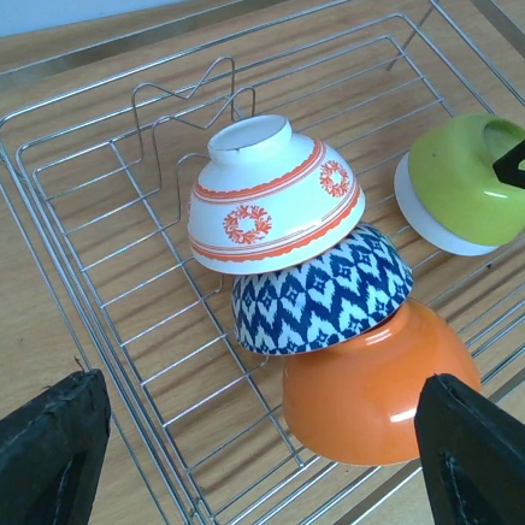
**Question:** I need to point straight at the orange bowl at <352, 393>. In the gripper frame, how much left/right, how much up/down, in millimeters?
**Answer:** right by 45 mm; down by 104 mm

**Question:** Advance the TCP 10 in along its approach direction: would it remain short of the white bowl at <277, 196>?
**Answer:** nope

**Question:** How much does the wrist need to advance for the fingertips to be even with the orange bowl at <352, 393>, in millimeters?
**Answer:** 108 mm

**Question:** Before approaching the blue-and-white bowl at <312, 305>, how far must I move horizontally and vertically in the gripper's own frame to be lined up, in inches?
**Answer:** right by 1.0 in; down by 2.7 in

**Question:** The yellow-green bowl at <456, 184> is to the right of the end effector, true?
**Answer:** yep

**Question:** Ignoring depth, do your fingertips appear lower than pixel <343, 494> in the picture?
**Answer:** nope

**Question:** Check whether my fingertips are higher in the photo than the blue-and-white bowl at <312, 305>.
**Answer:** nope

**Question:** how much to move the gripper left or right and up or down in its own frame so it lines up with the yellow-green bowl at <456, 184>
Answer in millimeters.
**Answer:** right by 139 mm; down by 46 mm

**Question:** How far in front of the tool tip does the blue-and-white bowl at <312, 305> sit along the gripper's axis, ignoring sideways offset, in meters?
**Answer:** 0.133 m

